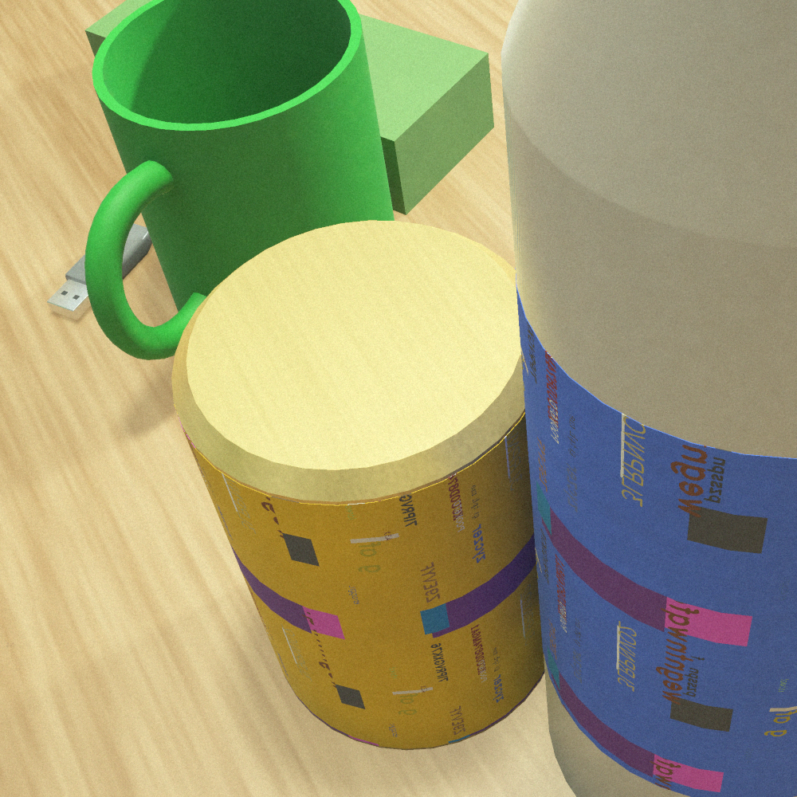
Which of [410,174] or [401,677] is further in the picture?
[410,174]

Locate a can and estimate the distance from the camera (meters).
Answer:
(374, 473), 0.213 meters

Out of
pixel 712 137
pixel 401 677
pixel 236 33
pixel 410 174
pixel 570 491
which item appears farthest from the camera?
pixel 410 174

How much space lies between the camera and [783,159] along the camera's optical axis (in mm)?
124

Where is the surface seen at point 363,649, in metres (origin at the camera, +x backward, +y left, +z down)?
(-0.254, 0.007, 0.053)

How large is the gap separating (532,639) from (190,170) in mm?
155

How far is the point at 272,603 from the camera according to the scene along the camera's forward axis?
0.257 m

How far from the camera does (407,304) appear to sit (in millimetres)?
238

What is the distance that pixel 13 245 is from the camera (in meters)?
0.440

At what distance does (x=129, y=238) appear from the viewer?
1.383ft

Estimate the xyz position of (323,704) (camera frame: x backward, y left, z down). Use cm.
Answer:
(-28.5, 1.8, 7.2)

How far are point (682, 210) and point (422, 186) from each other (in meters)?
0.300

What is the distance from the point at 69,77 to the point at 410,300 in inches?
12.80

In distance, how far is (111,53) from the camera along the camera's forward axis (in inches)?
13.81

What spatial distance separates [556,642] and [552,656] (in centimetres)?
1.1

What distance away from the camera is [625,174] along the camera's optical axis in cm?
13.4

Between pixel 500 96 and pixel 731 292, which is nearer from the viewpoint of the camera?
pixel 731 292

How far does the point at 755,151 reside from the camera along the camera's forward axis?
12.5 centimetres
